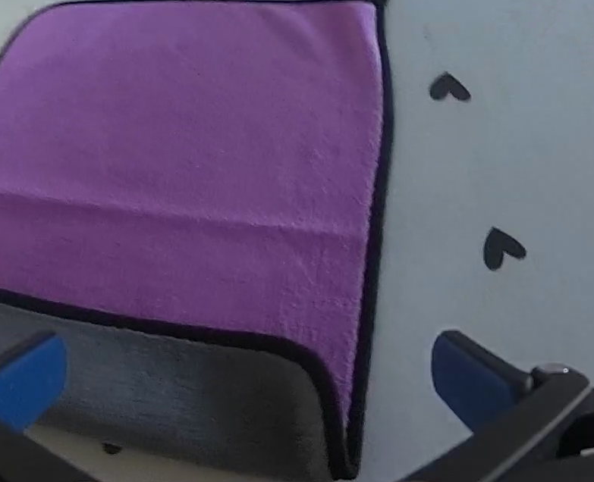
Find the real distance, not the image one, between the spot at (517, 156) and the spot at (301, 460). Answer in cm. Write numbers in words.
twenty-one centimetres
Find the real distance, not the image one, between the spot at (120, 387) and the spot at (572, 297). Answer in cm. Write numbers in words.
twenty-three centimetres
Find the real distance, not the image one, between the spot at (558, 298) and the spot at (149, 424). Answer in cm. Write numbers in words.
twenty-one centimetres
I need to know which is nearer the camera, the spot at (517, 156) or the spot at (572, 297).
the spot at (572, 297)
Estimate the camera's range to the spot at (558, 298). Answer in cm. Write numbers in words.
twenty-eight centimetres
Tell me the distance between the camera and the spot at (149, 424). Answer in cm. Write numbers in words.
twenty-four centimetres
What's the depth of the spot at (188, 364) in this frame? Answer in cm. Write numbers in words.
twenty-six centimetres
What's the distance to the spot at (120, 387) from the camera position? Answer in cm. Write numbers in words.
twenty-five centimetres
